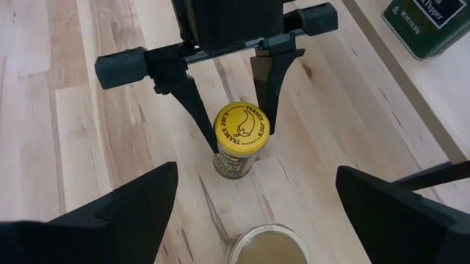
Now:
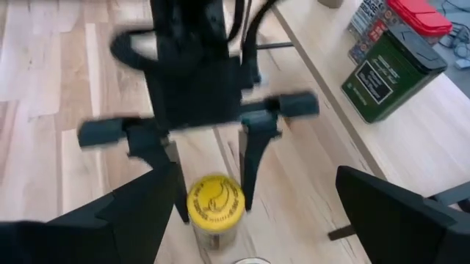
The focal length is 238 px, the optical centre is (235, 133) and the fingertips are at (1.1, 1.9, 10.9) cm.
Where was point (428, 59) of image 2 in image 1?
out of view
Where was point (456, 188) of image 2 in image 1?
out of view
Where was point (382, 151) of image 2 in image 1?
[438, 94]
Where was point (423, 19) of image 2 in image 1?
out of view
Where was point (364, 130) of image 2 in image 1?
[414, 68]
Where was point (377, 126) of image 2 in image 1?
[431, 63]
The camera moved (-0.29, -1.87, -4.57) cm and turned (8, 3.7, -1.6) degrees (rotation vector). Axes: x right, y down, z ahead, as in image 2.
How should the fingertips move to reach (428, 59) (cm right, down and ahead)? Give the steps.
Match in image 1: out of view, so can't triangulate
Estimated depth ~ 20.1 cm
Right of the camera ~ 16.5 cm
Down from the camera ~ -6.4 cm
From the fingertips = (right, down, depth) - fingertips = (16.5, -6.4, 20.1) - (1.1, 1.9, 10.9) = (15.4, -8.3, 9.2) cm
Would closing now pinch that exact spot? no
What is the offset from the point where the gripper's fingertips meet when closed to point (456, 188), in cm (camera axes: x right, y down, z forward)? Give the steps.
Match in image 1: out of view, so can't triangulate
Estimated depth ~ 19.9 cm
Right of the camera ~ 18.7 cm
Down from the camera ~ 4.6 cm
From the fingertips = (right, down, depth) - fingertips = (18.7, 4.6, 19.9) - (1.1, 1.9, 10.9) = (17.6, 2.7, 9.0) cm
Would closing now pinch that exact spot? no
